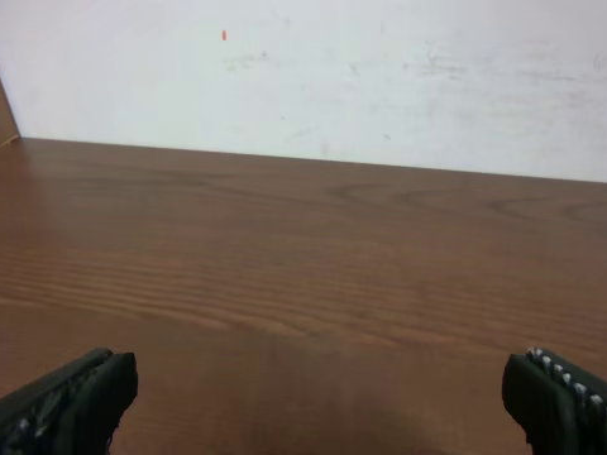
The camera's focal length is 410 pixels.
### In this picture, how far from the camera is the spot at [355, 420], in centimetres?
That's 26.4 cm.

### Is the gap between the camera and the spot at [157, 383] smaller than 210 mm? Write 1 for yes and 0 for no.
0

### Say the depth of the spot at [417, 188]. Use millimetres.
The camera is 547 mm from the spot at [417, 188].

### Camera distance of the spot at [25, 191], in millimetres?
Somewhere near 526 mm.

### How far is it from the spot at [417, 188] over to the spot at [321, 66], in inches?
Looks like 8.3 in.

